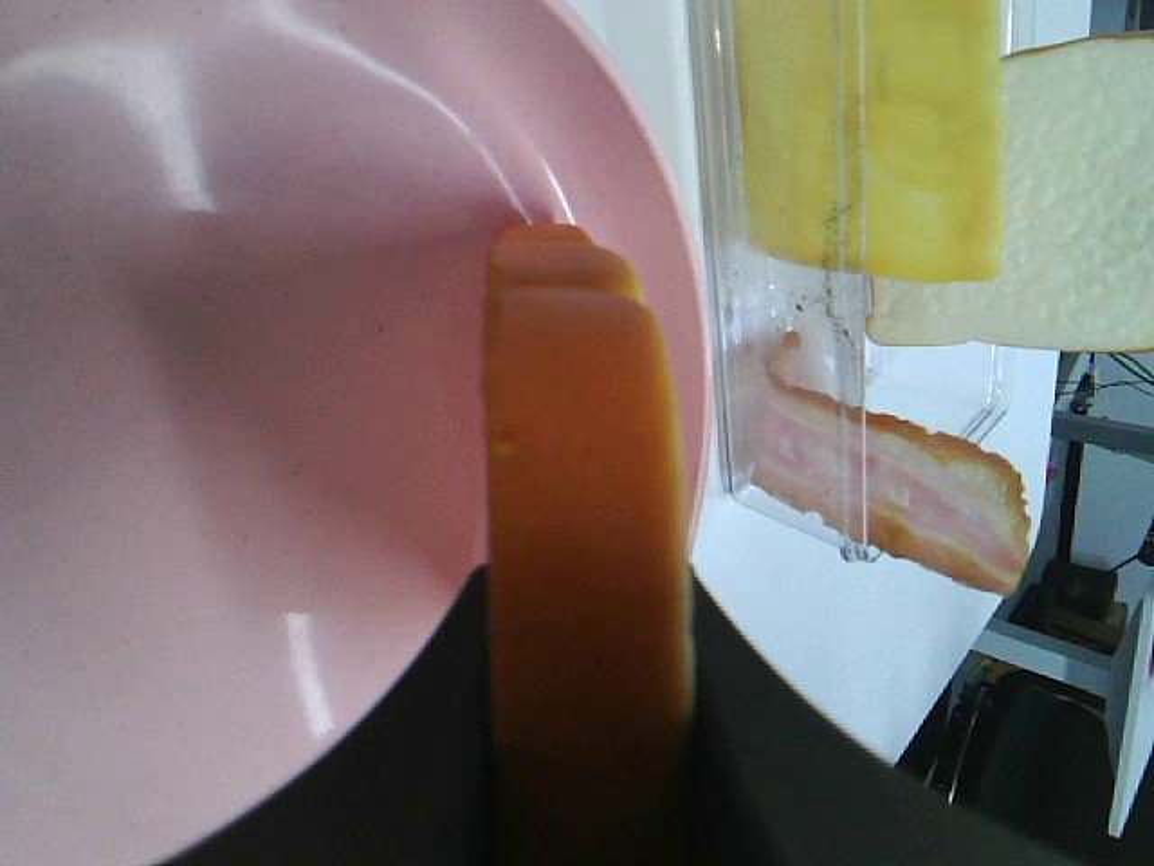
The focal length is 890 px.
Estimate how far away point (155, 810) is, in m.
0.160
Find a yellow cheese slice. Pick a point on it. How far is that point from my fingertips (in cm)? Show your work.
Where the fingertips would meet: pixel (573, 627), depth ≈ 12.1 cm
Yellow cheese slice: pixel (911, 152), depth ≈ 21.6 cm
Ahead = object depth − fingertip depth = 21.6 − 12.1 = 9.5 cm
Right of the fingertips ≈ 8.2 cm
Down from the fingertips ≈ -9.0 cm
Distance = √(ahead² + right² + down²) = √(9.5² + 8.2² + (-9.0)²) = 15.4 cm
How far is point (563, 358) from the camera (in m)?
0.082
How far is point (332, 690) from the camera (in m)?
0.185
